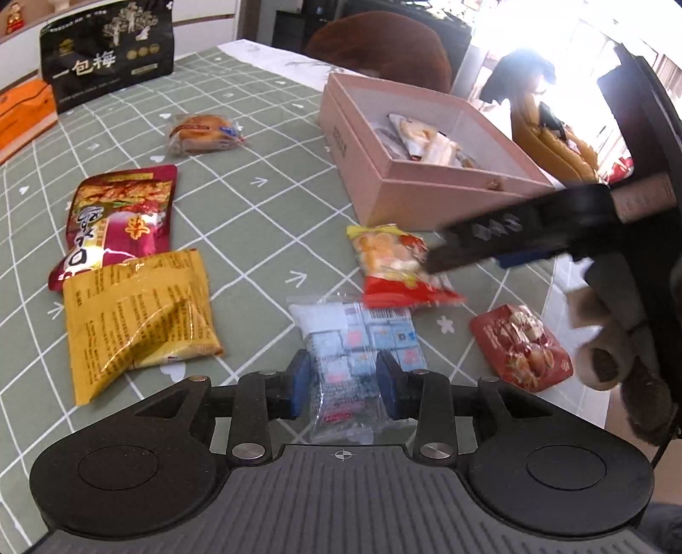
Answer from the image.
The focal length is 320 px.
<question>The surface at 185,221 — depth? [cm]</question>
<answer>22.4 cm</answer>
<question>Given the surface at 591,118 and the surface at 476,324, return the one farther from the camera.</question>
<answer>the surface at 591,118</answer>
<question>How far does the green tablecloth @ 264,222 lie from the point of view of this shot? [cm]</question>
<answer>24.0 cm</answer>
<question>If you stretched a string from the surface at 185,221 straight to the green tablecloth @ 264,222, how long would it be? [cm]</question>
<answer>6.3 cm</answer>
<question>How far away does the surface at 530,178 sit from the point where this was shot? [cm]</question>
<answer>29.3 cm</answer>
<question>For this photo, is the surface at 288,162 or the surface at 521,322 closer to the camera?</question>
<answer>the surface at 521,322</answer>
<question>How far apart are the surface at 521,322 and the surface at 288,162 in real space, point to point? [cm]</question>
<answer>25.3 cm</answer>
